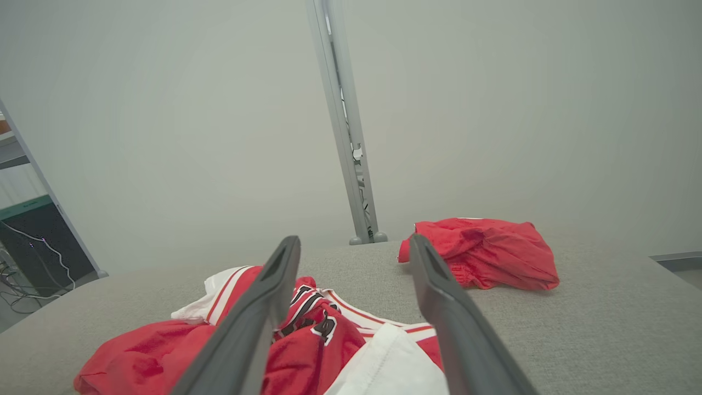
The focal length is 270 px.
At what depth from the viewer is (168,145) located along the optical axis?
0.742m

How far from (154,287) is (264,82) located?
1.696 ft

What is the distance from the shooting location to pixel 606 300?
26.4cm

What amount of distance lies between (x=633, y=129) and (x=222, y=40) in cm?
100.4

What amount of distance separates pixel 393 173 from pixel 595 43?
0.521 meters

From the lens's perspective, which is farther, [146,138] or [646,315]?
[146,138]

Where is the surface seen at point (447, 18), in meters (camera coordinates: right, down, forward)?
(0.213, -0.443, 0.577)

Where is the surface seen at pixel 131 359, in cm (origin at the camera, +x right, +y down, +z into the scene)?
(-18.9, 12.0, 22.5)

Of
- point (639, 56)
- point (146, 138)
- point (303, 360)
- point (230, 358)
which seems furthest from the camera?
point (146, 138)

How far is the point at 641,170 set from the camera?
2.095 ft

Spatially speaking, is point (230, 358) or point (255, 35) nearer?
point (230, 358)

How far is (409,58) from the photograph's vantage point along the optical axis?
616 millimetres

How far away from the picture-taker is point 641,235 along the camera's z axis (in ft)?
2.297

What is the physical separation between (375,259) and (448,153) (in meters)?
0.407

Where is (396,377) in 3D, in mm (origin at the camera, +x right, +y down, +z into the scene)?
(33, 114, 194)

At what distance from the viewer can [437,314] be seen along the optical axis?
3.08 inches

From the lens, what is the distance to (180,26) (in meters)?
0.627

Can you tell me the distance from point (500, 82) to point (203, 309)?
72.8cm

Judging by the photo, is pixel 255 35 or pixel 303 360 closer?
pixel 303 360

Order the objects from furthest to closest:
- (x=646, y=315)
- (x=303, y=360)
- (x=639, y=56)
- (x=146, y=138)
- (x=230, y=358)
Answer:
(x=146, y=138) → (x=639, y=56) → (x=646, y=315) → (x=303, y=360) → (x=230, y=358)

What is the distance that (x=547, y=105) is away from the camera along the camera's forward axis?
2.019ft

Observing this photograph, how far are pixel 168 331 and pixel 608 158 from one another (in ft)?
3.097

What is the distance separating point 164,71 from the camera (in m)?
0.669
